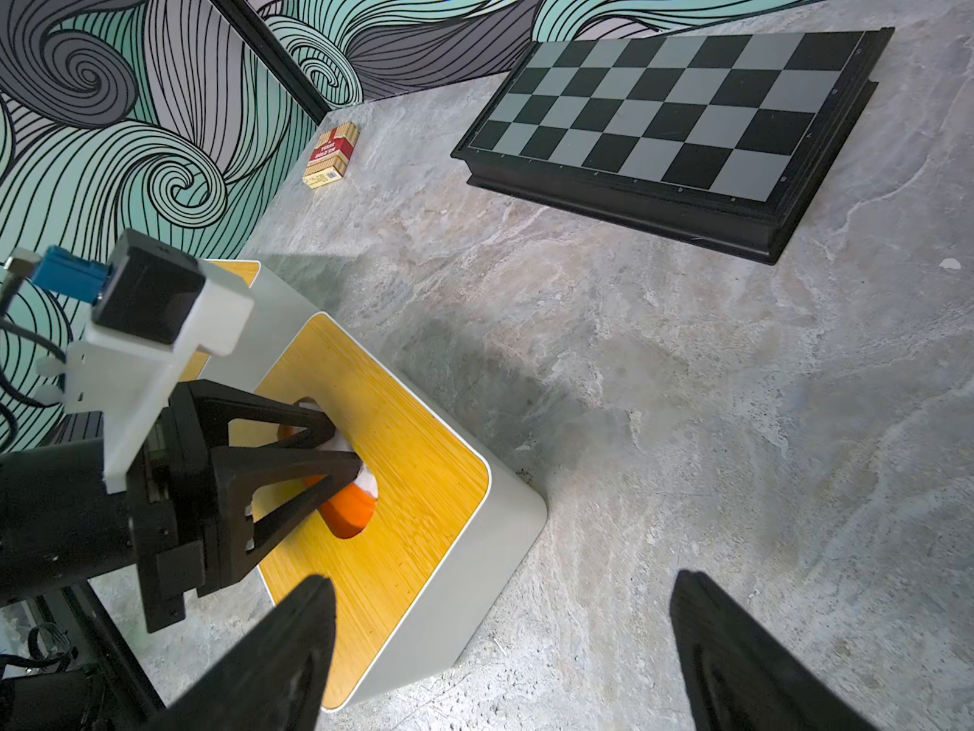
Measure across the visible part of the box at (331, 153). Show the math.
Real span: about 10.1 cm
Opposite edges: (319, 186), (343, 124)
Apparent span = sqrt((343 - 319)^2 + (186 - 124)^2) = 66 px
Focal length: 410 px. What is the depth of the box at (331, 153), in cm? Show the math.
Distance from the camera = focal length * real span / apparent span = 410 * 10.1 / 66 = 62.7 cm
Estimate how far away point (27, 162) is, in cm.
51.7
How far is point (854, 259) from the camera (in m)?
0.25
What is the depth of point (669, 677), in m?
0.21
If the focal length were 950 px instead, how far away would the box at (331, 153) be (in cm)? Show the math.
Distance from the camera = focal length * real span / apparent span = 950 * 10.1 / 66 = 145.4 cm
